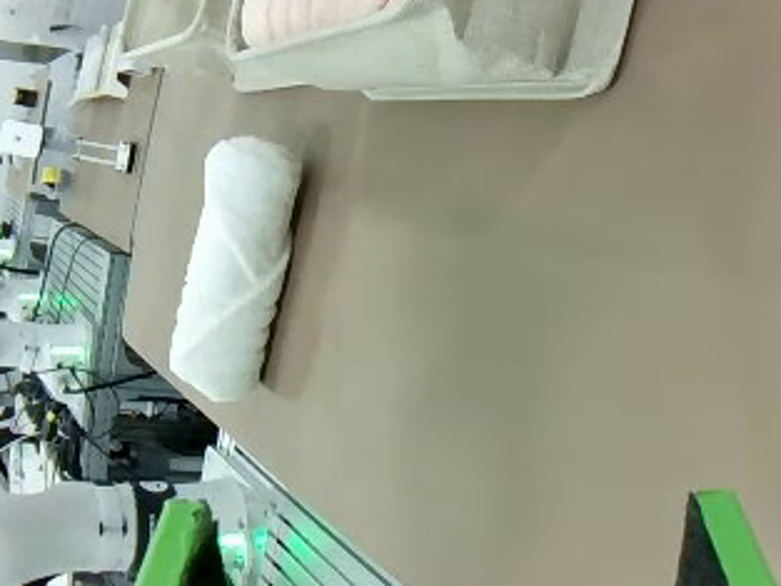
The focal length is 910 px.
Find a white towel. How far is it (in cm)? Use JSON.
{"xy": [253, 178], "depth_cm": 69.7}
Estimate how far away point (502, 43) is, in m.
0.42
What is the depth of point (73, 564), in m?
0.96
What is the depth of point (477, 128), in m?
0.55
